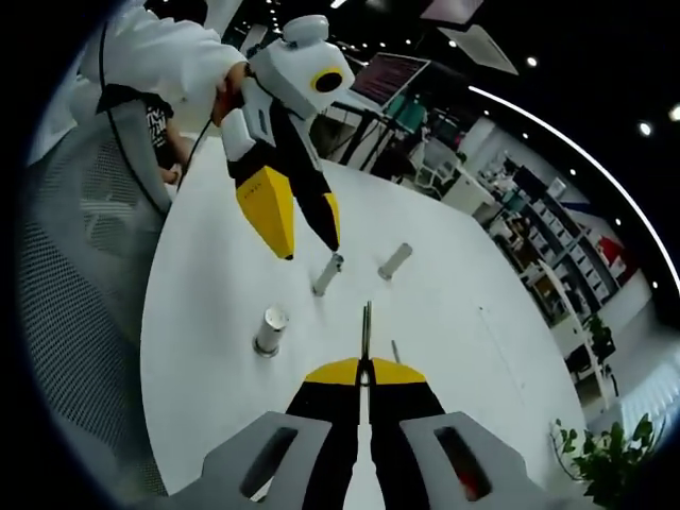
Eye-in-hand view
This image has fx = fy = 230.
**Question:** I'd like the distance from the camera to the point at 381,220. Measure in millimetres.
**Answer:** Maybe 483 mm.

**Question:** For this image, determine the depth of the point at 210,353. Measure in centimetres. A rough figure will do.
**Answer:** I'd say 16 cm.

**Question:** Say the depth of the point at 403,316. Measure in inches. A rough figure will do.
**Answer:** Looks like 12 in.

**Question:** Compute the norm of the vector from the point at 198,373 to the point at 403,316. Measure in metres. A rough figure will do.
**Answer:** The distance is about 0.27 m.

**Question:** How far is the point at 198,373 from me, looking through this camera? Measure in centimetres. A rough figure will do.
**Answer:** Approximately 14 cm.

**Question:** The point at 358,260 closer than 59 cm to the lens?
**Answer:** yes

